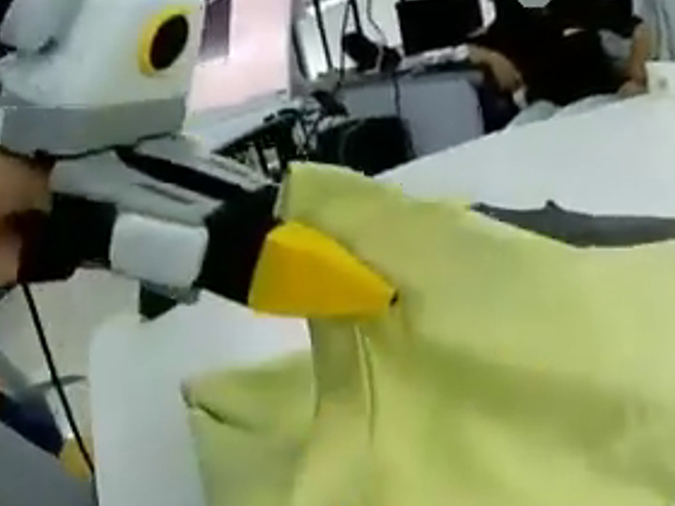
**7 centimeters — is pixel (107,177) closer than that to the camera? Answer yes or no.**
No

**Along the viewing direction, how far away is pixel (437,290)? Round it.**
17 centimeters

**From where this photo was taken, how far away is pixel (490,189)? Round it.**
53 centimeters

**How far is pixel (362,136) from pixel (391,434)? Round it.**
258 centimeters

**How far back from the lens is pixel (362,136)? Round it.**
266 centimeters

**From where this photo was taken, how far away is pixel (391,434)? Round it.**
17 centimeters

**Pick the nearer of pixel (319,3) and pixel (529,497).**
Pixel (529,497)

